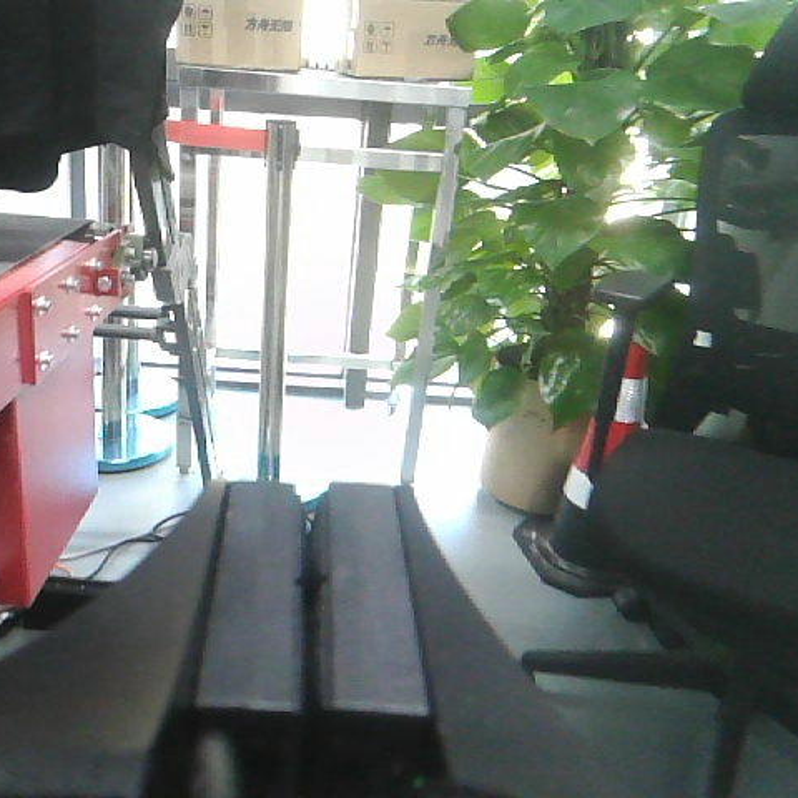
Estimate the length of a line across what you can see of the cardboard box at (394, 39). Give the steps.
True size ≈ 21.1 cm
Edge pixels: (349, 39), (453, 39)
Size in the image = 453 - 349 = 104 px
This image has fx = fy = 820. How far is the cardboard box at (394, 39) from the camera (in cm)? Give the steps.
Distance from the camera = focal length × true size / size in the image = 820 × 21.1 / 104 = 166.4 cm
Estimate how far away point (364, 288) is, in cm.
238.6
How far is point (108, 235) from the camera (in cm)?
96.1
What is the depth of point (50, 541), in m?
0.858
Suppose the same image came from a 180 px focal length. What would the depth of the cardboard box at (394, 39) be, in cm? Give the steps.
Distance from the camera = focal length × true size / size in the image = 180 × 21.1 / 104 = 36.5 cm
